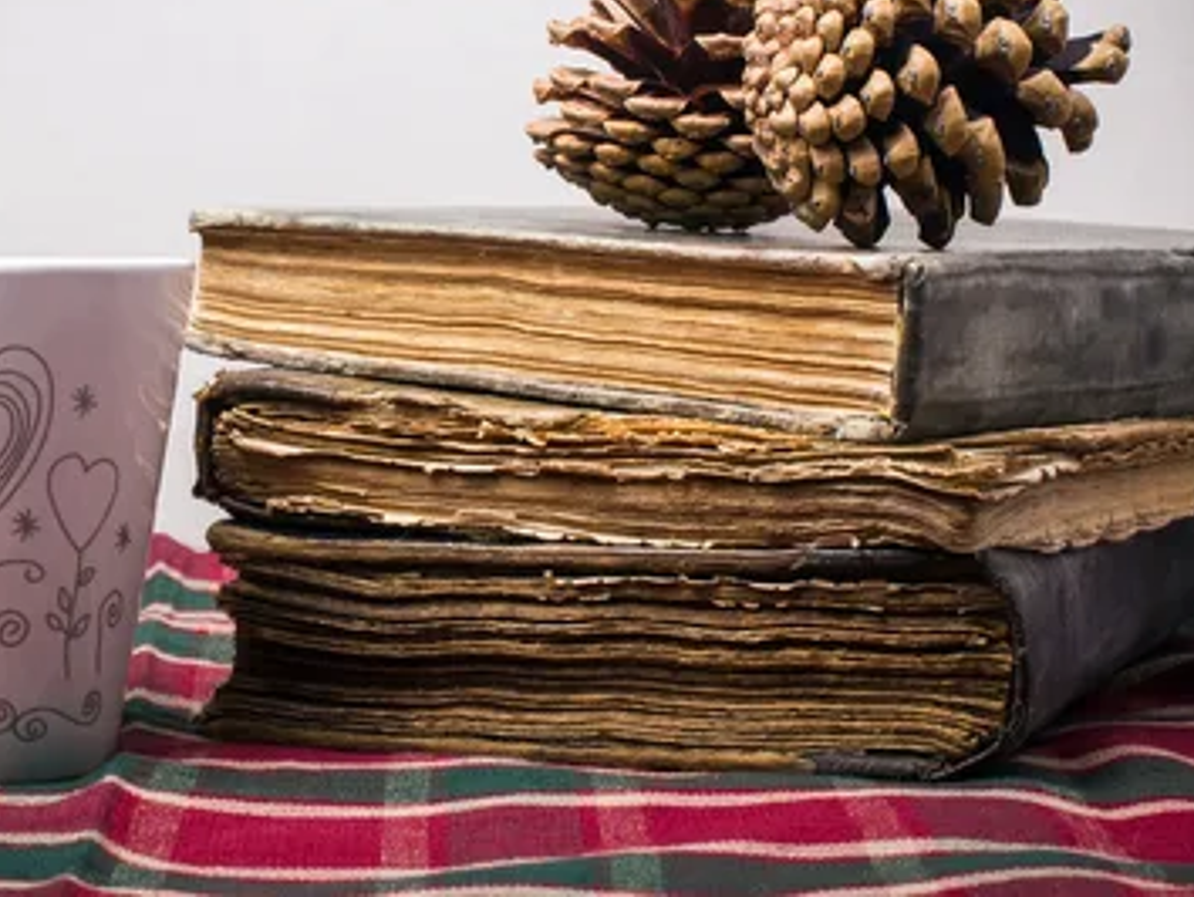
Measured point to point, the large pine cone at [919, 79] and the old book at [811, 322] are 0.052 m apart.
In this image, the depth of the old book at [811, 322] is roughly 0.702 m.
